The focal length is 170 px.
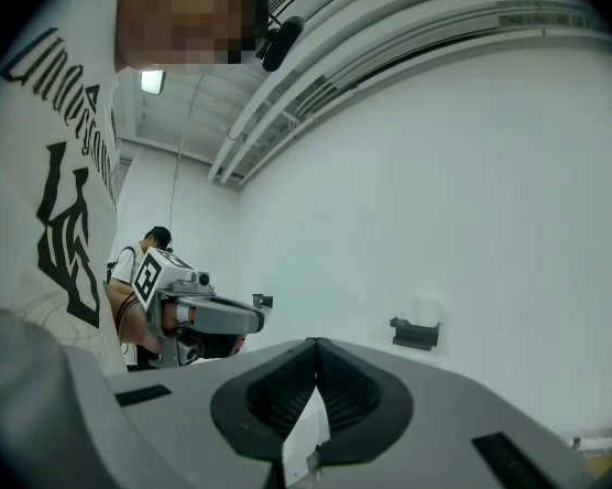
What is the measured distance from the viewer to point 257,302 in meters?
1.25

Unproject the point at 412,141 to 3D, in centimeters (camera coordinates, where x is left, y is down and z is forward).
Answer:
(-50.8, -51.1, 65.3)

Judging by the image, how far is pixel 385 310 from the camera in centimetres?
62.7

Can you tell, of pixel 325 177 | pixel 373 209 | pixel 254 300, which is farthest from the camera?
pixel 254 300

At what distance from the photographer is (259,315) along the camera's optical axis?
0.561ft

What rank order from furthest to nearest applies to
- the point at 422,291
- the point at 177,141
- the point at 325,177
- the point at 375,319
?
the point at 177,141 → the point at 325,177 → the point at 375,319 → the point at 422,291

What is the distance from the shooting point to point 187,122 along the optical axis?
4.952 feet

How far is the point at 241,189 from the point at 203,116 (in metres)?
1.12

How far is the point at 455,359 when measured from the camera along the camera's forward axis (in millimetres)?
380

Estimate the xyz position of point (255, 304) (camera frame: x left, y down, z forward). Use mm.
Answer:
(406, 478, 1261)

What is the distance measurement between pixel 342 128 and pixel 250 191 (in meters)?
1.42

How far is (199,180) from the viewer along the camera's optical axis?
2047mm

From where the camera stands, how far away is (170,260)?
18.8 centimetres

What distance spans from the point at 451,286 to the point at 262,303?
121.5 centimetres

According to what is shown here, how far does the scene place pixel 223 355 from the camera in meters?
0.19

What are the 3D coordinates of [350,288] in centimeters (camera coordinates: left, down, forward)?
(-21.8, 21.3, 77.8)

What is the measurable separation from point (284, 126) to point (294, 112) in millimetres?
572

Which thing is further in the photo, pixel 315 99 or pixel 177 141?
pixel 177 141

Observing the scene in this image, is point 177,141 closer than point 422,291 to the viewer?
No

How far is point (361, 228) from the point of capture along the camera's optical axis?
0.80 m

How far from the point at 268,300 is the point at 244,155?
6.777 feet

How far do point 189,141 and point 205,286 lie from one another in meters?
2.55

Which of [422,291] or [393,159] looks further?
[393,159]
